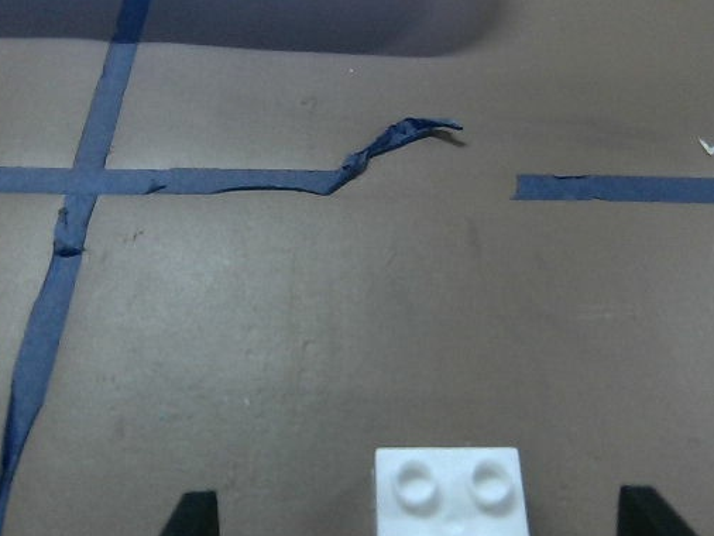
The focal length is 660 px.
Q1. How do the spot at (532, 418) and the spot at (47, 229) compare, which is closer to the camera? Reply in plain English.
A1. The spot at (532, 418) is nearer the lens.

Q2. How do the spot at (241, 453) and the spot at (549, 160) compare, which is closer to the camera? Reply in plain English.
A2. The spot at (241, 453) is nearer the lens.

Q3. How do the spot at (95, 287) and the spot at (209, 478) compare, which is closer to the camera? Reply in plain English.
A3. The spot at (209, 478) is nearer the lens.

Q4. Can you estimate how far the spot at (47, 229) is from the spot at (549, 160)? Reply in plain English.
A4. Just about 15.9 cm.

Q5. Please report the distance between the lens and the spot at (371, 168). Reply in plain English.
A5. Roughly 21.2 cm.

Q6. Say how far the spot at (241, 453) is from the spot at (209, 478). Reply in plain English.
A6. About 1.0 cm apart.

